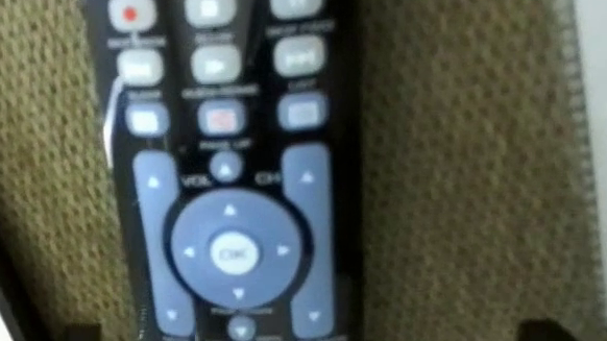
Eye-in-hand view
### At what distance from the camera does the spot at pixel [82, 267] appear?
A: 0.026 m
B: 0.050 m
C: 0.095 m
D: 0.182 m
D

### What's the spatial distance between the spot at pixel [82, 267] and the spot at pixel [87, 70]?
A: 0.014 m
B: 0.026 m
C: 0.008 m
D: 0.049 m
D

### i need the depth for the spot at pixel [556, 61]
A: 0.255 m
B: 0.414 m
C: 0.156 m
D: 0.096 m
C

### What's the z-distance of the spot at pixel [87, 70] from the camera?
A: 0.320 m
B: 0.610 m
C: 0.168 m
C

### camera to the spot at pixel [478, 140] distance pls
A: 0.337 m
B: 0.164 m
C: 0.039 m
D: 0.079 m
B

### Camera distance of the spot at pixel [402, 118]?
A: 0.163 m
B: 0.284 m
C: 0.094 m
A

